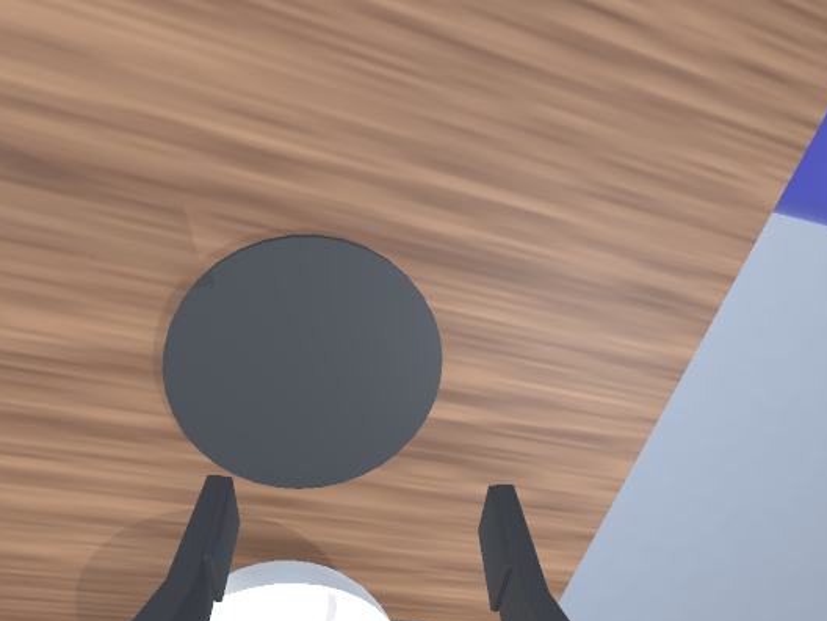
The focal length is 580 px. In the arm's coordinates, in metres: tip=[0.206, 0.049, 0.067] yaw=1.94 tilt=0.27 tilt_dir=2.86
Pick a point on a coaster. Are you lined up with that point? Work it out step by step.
Coaster: pixel (301, 361)
Going straight down, the gripper lands at: (328, 364)
Offset right in the picture: about -0.010 m
Offset up in the picture: about 0.002 m
Picture right, in the arm's axes = (cos(yaw), sin(yaw)) = (cos(1.94), sin(1.94)) = (-0.361, 0.933)
Picture up, in the arm's axes = (-sin(yaw), cos(yaw)) = (-0.933, -0.361)
Move = offset right * picture right + offset up * picture up = -0.010 * (-0.361, 0.933) + 0.002 * (-0.933, -0.361) = (0.002, -0.010) m
New position = tip + move = (0.206, 0.049) + (0.002, -0.010) = (0.208, 0.039) m
Distance to move = sqrt(0.002^2 + (-0.010)^2) = 0.010 m
Lined up (within 0.02 m)? 0.010 < 0.02, so yes
